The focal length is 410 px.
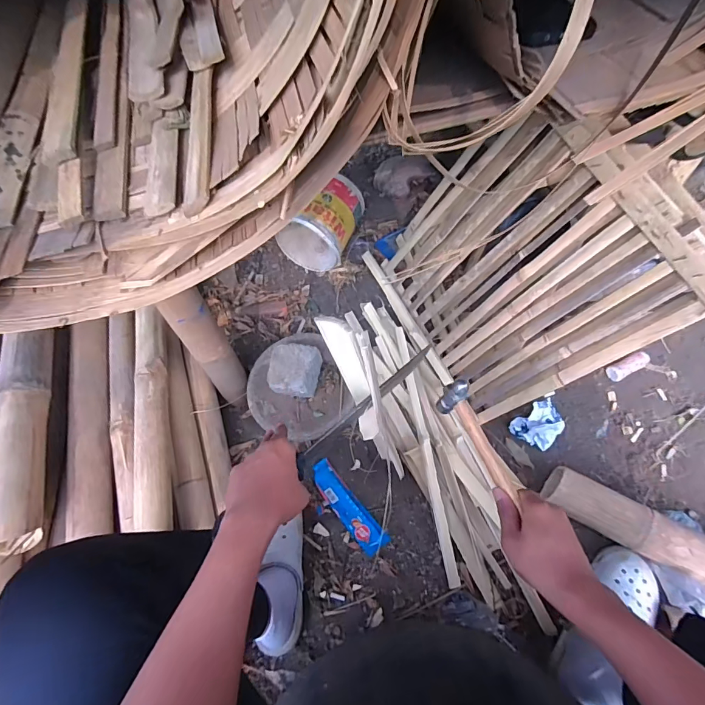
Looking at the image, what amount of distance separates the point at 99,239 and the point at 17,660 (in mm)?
352

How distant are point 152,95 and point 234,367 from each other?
580 millimetres

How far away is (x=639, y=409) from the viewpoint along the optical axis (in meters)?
0.870

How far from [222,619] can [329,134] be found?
0.380m

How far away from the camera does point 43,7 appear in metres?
0.525

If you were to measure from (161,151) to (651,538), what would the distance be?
0.914 metres

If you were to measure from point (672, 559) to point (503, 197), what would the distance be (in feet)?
2.313

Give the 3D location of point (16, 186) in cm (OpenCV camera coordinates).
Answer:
(-29.4, -14.5, 35.7)

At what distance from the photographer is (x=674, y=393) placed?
0.877 m

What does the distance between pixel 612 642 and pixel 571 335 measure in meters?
0.462

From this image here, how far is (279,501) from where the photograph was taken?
425 millimetres

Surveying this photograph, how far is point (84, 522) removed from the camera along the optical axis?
2.277 ft

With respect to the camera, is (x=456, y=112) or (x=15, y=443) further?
(x=15, y=443)

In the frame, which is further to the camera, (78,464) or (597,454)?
(597,454)

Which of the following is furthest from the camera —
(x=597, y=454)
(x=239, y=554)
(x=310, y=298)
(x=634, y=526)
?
(x=310, y=298)

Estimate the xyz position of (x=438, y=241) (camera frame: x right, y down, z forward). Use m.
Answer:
(0.193, -0.248, 0.915)

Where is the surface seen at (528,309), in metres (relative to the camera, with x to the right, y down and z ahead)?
(0.322, -0.079, 0.748)

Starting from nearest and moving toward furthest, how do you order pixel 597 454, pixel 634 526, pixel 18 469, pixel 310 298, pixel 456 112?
pixel 456 112
pixel 18 469
pixel 634 526
pixel 597 454
pixel 310 298

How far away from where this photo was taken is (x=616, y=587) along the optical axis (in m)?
0.701

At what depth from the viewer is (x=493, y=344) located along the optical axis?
807mm

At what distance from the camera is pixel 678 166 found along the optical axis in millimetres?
616

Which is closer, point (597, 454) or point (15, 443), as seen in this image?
point (15, 443)

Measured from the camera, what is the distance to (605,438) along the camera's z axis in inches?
33.60
